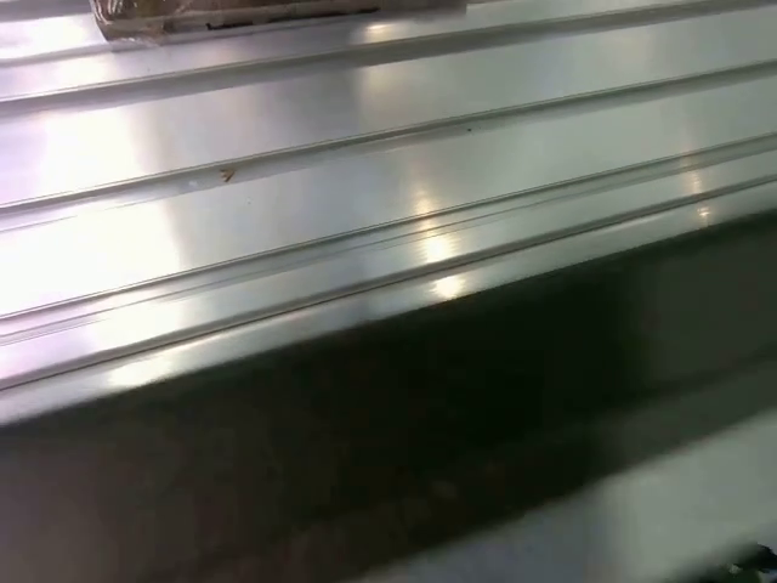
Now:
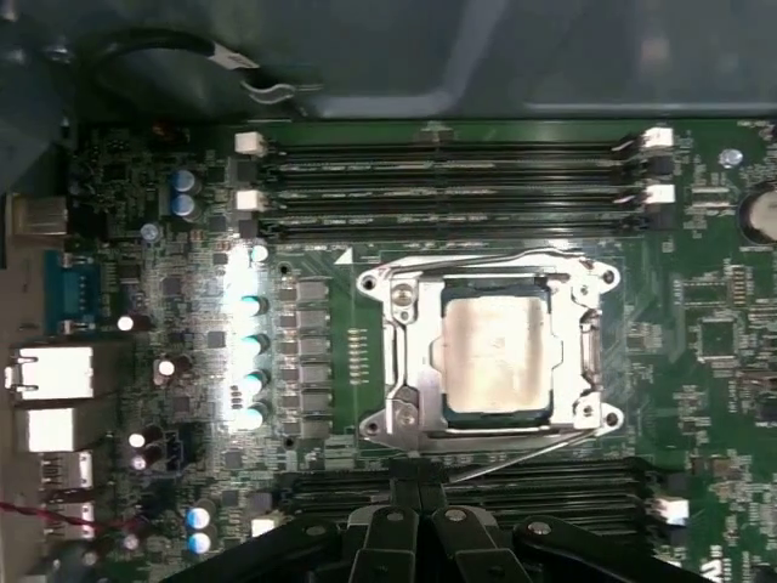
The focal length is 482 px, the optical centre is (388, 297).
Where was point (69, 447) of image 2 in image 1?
out of view
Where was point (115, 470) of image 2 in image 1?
out of view
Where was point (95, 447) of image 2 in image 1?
out of view
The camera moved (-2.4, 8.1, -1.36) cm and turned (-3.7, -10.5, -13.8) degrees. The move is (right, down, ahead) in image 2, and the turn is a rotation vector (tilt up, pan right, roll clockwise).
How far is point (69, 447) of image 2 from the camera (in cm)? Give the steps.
Match in image 1: out of view, so can't triangulate
Depth ≈ 15.6 cm
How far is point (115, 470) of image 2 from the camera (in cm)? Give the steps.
Match in image 1: out of view, so can't triangulate
Depth ≈ 18.3 cm
